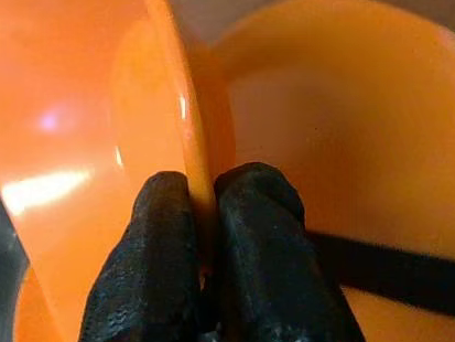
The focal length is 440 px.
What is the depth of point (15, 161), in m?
0.243
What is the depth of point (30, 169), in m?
0.242
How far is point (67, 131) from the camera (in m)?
0.234
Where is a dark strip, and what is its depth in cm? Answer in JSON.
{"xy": [413, 276], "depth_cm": 13.4}
